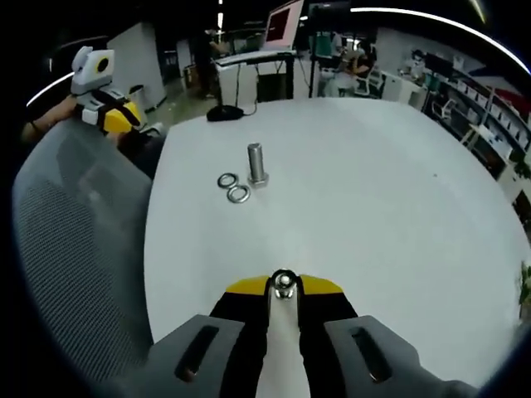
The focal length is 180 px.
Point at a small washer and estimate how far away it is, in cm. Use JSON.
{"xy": [235, 199], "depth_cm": 25.1}
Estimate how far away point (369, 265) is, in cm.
18.2
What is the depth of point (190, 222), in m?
0.226
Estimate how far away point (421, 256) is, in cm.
17.9
